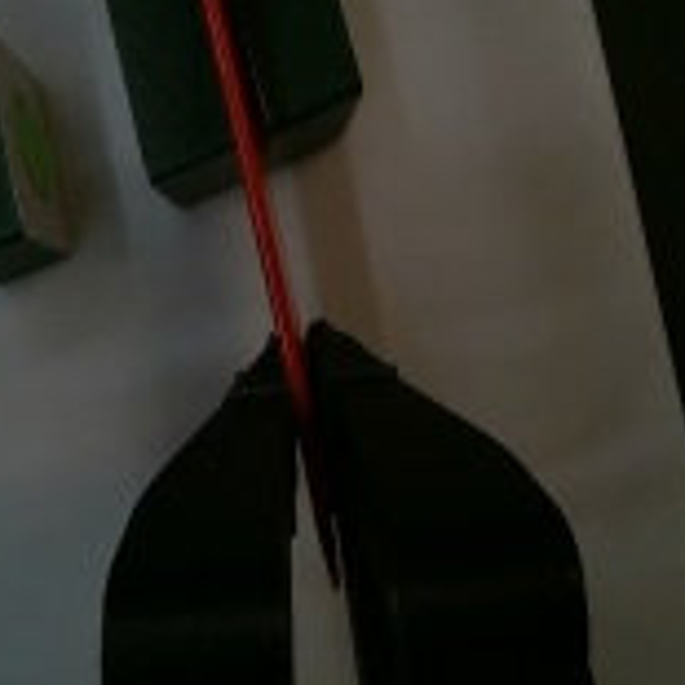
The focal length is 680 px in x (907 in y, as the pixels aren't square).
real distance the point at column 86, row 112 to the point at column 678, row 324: 15.2 centimetres
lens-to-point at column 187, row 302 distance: 16.5 centimetres
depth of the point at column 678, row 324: 17.3 centimetres
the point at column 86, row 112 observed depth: 16.4 centimetres
